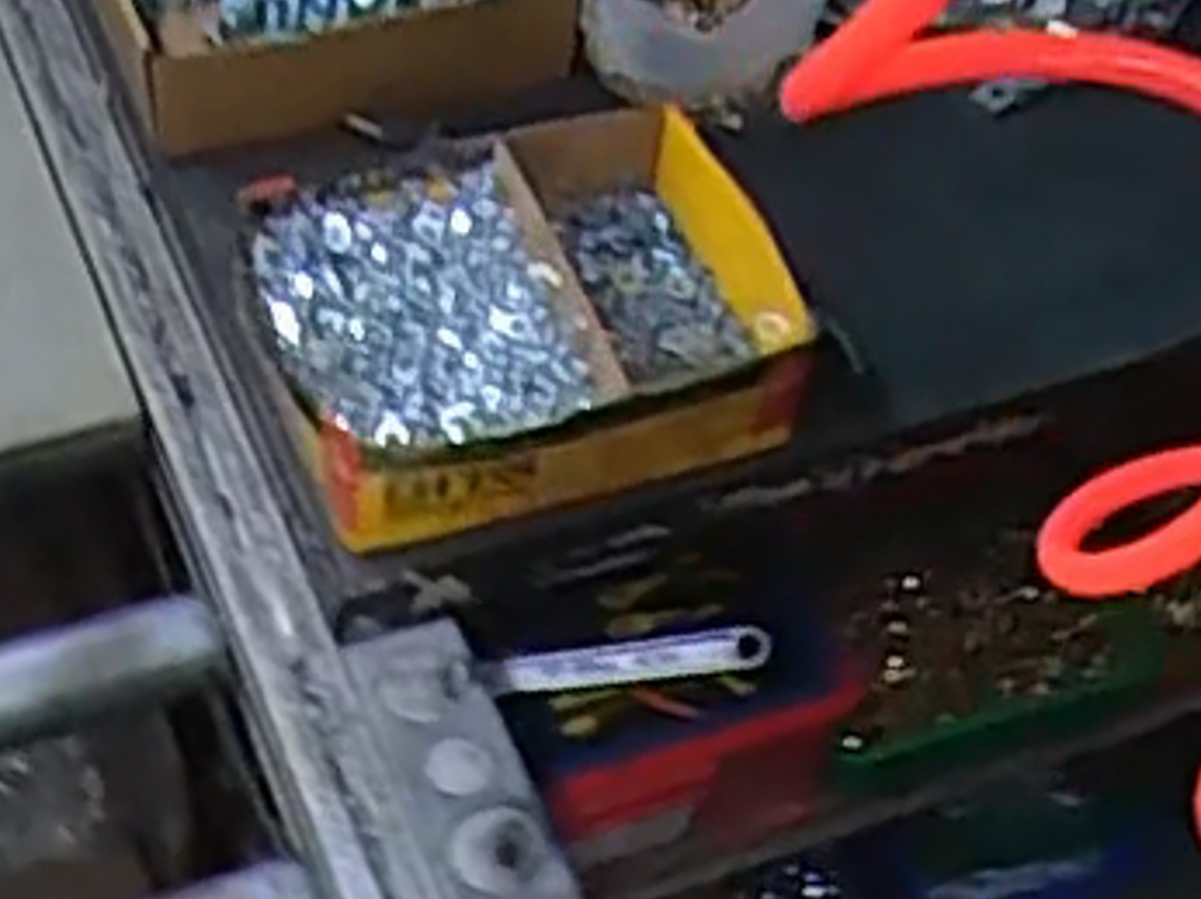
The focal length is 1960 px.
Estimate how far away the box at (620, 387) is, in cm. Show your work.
Opposite edges: (282, 381), (782, 253)
Physical span ≈ 25.6 cm
Span in pixels = √((782 − 282)² + (381 − 253)²) = 516 px
Distance from the camera = focal length × physical span / span in pixels = 1960 × 25.6 / 516 = 97.2 cm
